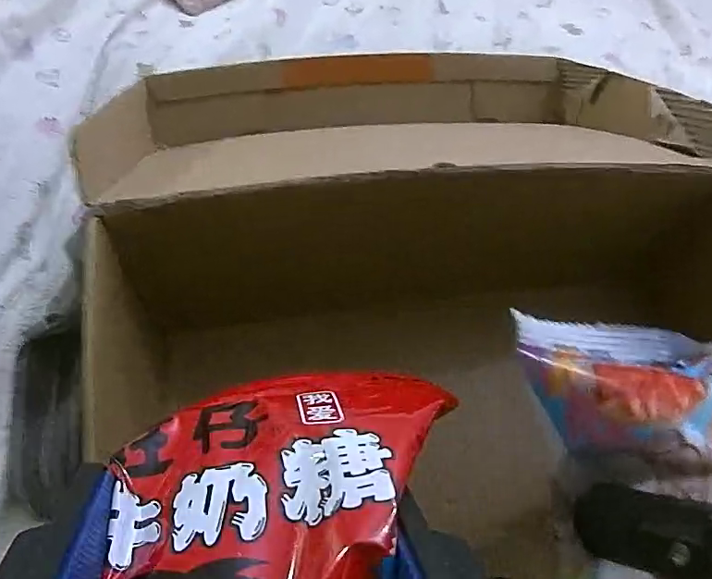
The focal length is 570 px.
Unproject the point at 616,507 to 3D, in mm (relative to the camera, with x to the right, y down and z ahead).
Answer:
(70, 53, 129)

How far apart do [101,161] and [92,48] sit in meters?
0.342

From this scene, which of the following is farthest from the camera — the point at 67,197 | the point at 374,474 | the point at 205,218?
the point at 67,197

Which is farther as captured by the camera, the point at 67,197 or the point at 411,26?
the point at 411,26

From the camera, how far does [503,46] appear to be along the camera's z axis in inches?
20.48

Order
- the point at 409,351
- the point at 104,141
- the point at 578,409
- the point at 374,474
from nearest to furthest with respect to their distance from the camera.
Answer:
the point at 374,474
the point at 578,409
the point at 104,141
the point at 409,351

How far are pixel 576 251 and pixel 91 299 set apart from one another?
0.217 metres

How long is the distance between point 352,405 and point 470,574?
0.049m

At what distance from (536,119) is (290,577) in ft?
1.186

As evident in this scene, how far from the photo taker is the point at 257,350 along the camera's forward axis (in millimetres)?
266

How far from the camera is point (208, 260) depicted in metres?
0.215

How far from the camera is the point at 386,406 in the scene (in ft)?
0.407

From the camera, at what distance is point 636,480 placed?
0.129 metres

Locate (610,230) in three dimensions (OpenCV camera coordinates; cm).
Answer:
(12.3, -2.9, 25.3)

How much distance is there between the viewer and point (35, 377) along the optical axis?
9.13 inches

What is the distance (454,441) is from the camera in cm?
25.5

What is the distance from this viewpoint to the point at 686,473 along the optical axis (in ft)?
0.384

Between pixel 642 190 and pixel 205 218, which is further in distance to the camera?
pixel 642 190

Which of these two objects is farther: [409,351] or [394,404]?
[409,351]

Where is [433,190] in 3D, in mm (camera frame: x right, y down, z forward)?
(29, -36, 203)

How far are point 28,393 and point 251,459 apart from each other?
18.0 cm

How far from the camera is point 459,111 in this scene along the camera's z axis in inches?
14.47

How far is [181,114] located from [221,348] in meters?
0.160
